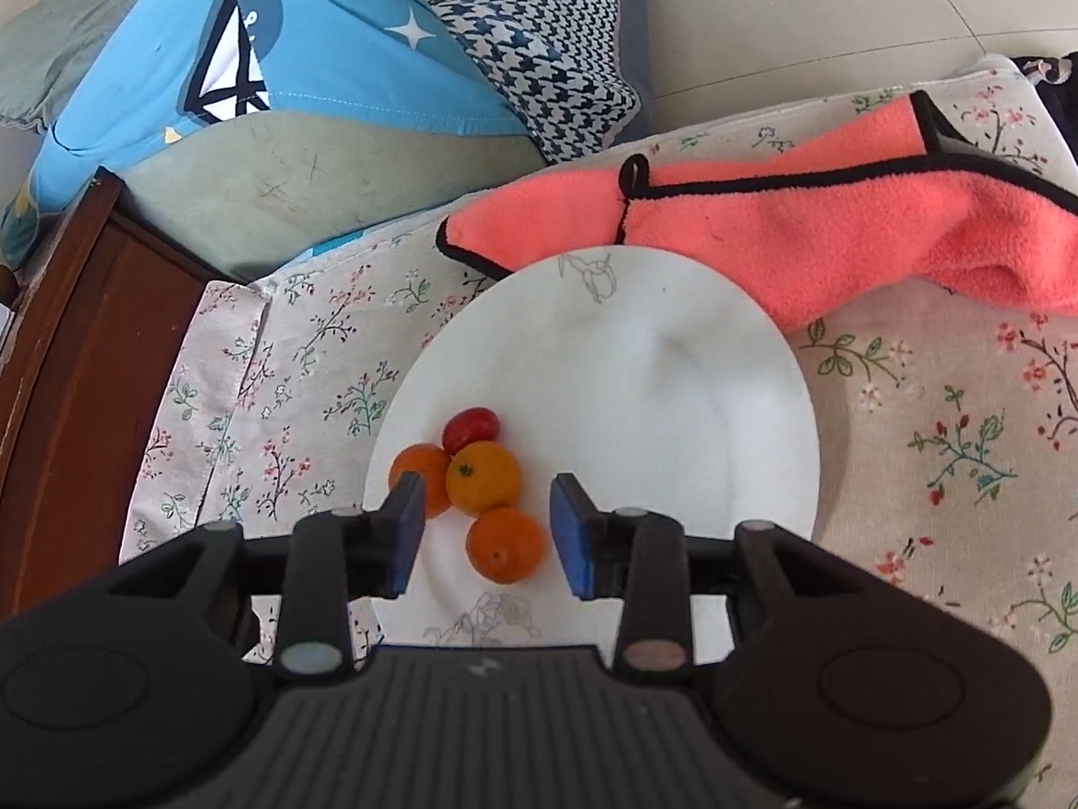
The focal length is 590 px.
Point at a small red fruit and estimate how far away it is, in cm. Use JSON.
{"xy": [471, 424], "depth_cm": 24.6}
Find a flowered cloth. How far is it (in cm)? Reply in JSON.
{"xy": [960, 450], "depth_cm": 14.7}
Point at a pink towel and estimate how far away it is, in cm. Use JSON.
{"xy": [843, 215], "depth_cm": 16.6}
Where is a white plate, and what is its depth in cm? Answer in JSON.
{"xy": [686, 372], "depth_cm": 21.1}
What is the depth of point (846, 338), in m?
0.19
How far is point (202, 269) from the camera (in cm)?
49.4
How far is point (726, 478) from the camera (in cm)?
18.5
